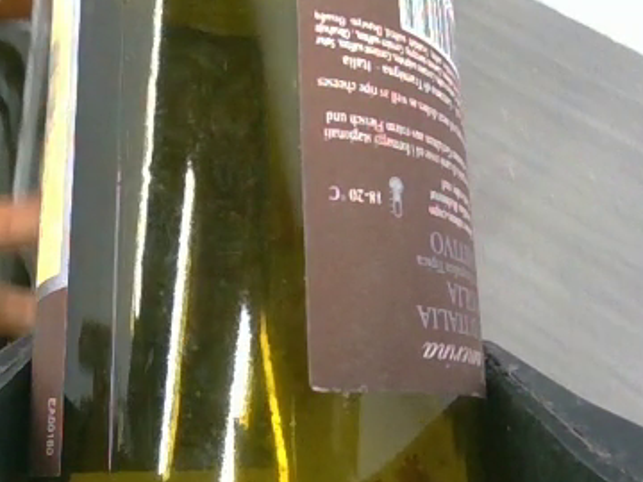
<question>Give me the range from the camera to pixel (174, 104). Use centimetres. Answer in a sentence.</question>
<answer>The camera is 10.4 centimeters from pixel (174, 104).</answer>
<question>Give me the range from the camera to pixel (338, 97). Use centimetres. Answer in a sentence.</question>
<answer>The camera is 10.7 centimeters from pixel (338, 97).</answer>
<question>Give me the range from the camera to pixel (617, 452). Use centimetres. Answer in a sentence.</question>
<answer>The camera is 9.0 centimeters from pixel (617, 452).</answer>
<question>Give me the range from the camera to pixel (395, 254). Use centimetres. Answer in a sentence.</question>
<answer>The camera is 10.5 centimeters from pixel (395, 254).</answer>
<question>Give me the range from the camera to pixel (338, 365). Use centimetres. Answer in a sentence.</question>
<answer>The camera is 9.6 centimeters from pixel (338, 365).</answer>
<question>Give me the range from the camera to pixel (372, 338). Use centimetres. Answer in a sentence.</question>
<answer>The camera is 9.9 centimeters from pixel (372, 338).</answer>
